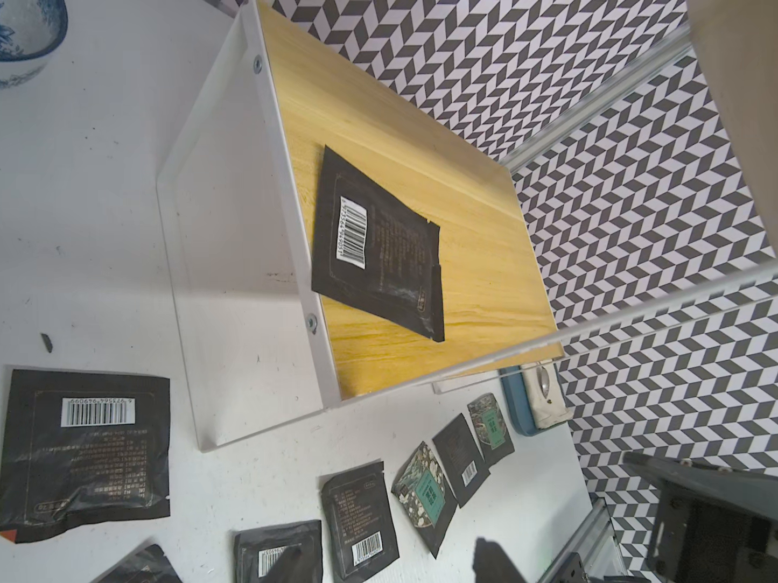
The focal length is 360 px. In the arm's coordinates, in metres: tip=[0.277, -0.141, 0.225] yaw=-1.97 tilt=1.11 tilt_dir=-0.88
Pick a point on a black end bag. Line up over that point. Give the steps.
Black end bag: at (86, 425)
Where the gripper would land: (153, 536)
Gap right in the picture ≈ -0.053 m
Gap up in the picture ≈ 0.058 m
Picture right, in the arm's axes = (cos(yaw), sin(yaw)) = (cos(-1.97), sin(-1.97)) = (-0.389, -0.921)
Picture up, in the arm's axes = (-sin(yaw), cos(yaw)) = (0.921, -0.389)
Move = gap right * picture right + gap up * picture up = -0.053 * (-0.389, -0.921) + 0.058 * (0.921, -0.389) = (0.074, 0.026) m
Target = tip + move = (0.277, -0.141) + (0.074, 0.026) = (0.351, -0.115) m
Distance to move = sqrt(0.074^2 + 0.026^2) = 0.078 m
Lined up to begin with (within 0.02 m)? 0.078 >= 0.02, so no
